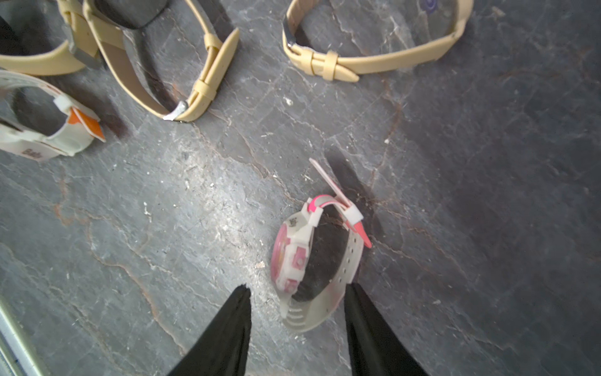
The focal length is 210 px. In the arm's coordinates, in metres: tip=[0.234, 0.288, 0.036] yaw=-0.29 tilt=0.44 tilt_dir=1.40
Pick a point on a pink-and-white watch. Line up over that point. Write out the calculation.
Pink-and-white watch: pixel (287, 257)
Where the gripper would land: (300, 276)
Offset right in the picture ≈ -0.004 m
Offset up in the picture ≈ 0.022 m
Picture right, in the arm's axes = (cos(yaw), sin(yaw)) = (cos(-0.29), sin(-0.29)) = (0.958, -0.286)
Picture up, in the arm's axes = (-sin(yaw), cos(yaw)) = (0.286, 0.958)
Move = offset right · picture right + offset up · picture up = -0.004 · (0.958, -0.286) + 0.022 · (0.286, 0.958) = (0.002, 0.022) m
Goal = tip + move = (0.234, 0.288) + (0.002, 0.022) = (0.236, 0.310) m
Length of the move = √(0.002² + 0.022²) = 0.022 m
Lined up to begin with (within 0.02 m)? 0.022 ≥ 0.02, so no
